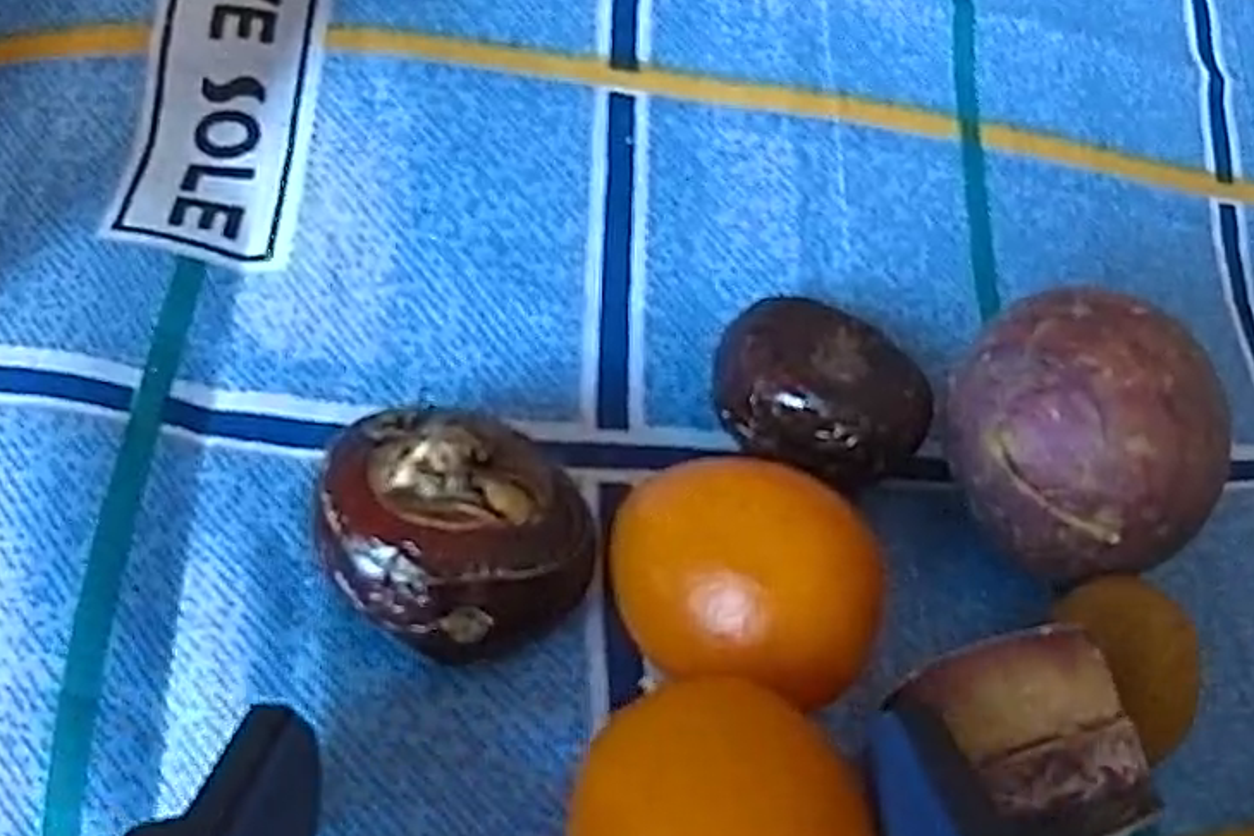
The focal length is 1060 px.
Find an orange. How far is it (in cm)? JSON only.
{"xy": [718, 821], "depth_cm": 10.6}
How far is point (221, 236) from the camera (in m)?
0.182
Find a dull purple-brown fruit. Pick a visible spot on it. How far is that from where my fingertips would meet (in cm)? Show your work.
Where the fingertips would meet: at (584, 730), depth: about 13.1 cm
Dull purple-brown fruit: at (449, 525), depth: about 13.6 cm
Ahead = object depth - fingertip depth = 13.6 - 13.1 = 0.5 cm
Right of the fingertips: about -1.8 cm
Down from the fingertips: about -2.6 cm
Distance = sqrt(ahead^2 + right^2 + down^2) = sqrt(0.5^2 + (-1.8)^2 + (-2.6)^2) = 3.2 cm
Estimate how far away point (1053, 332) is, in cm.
15.0
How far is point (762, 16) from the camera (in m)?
0.212
